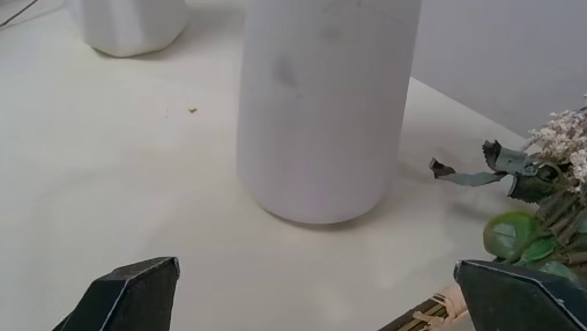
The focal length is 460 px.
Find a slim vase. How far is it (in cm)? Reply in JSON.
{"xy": [331, 24], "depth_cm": 16.7}
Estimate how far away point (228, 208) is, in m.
0.250
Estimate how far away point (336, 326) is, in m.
0.208
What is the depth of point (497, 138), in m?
0.312
